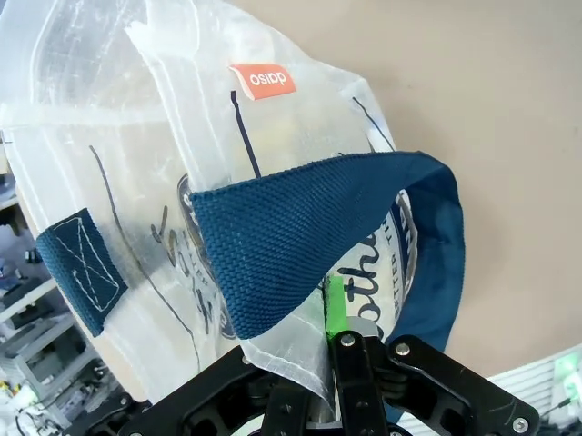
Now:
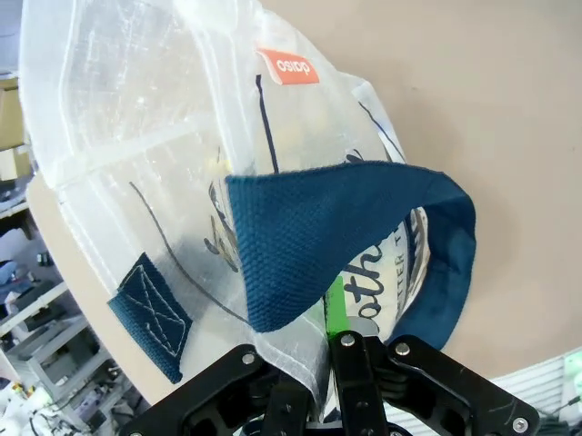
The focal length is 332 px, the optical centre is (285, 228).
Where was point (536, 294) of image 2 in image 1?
[528, 295]
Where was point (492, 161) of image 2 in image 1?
[485, 161]
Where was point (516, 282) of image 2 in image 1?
[507, 282]
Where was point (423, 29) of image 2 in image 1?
[419, 28]
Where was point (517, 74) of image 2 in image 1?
[512, 76]
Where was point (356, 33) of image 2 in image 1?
[351, 30]
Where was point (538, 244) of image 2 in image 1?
[531, 245]
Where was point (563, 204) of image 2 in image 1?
[556, 205]
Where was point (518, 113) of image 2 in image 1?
[512, 113]
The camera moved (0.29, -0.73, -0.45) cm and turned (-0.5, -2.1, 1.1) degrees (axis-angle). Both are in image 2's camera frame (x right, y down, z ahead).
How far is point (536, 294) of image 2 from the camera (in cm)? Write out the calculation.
In image 1: (528, 295)
Lens distortion: too large to triangulate
Estimated depth ≈ 31.9 cm
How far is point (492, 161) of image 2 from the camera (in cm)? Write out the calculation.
In image 1: (485, 161)
Lens distortion: too large to triangulate
Estimated depth ≈ 30.9 cm
